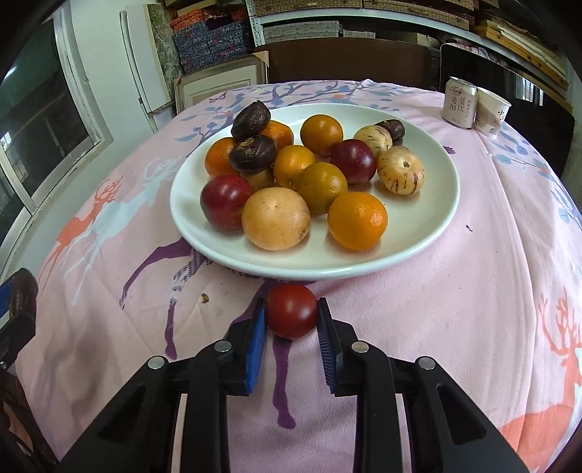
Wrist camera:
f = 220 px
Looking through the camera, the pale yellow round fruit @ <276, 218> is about 13.1 cm away.
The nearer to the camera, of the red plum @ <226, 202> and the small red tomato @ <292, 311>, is the small red tomato.
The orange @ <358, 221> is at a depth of 12.2 cm.
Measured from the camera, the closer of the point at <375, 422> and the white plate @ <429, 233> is the point at <375, 422>.
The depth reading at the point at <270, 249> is 14.0 cm.
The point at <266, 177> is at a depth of 17.5 cm.
